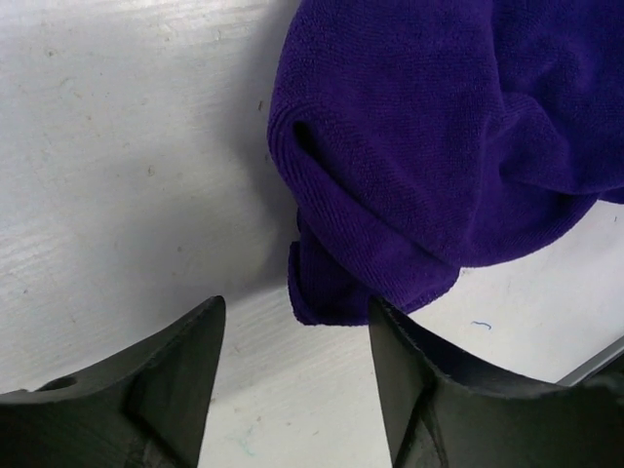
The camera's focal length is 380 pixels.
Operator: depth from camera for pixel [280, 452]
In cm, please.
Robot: Maybe 21.5 cm.
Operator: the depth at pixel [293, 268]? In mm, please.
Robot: It's about 153 mm away.
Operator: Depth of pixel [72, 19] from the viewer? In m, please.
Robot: Estimated at 0.103 m.
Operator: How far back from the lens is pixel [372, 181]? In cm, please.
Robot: That's 12.1 cm.
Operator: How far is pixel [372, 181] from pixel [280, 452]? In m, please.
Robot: approx 0.174 m
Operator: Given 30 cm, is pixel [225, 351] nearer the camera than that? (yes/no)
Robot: yes
